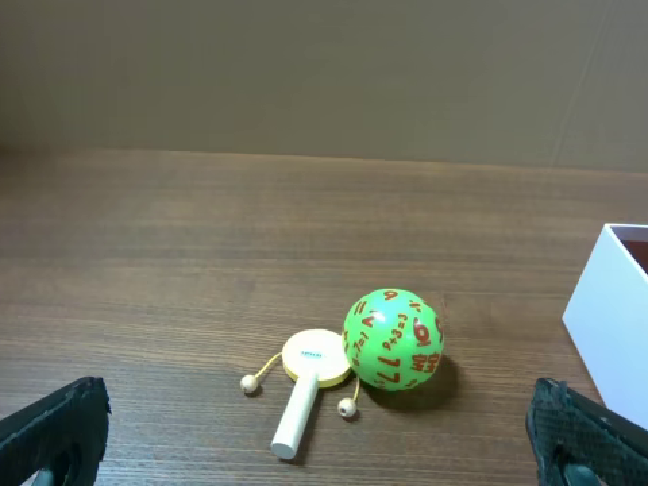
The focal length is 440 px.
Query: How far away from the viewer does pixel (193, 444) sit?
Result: 0.263 metres
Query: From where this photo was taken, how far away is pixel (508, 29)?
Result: 0.518 metres
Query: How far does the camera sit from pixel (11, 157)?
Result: 0.615 metres
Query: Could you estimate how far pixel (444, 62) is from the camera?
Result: 0.545 metres
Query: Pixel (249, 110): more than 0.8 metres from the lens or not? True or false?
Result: false
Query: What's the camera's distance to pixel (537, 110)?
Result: 0.569 metres
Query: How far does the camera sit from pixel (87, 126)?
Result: 0.627 metres
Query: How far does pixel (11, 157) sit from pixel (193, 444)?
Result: 0.564 metres
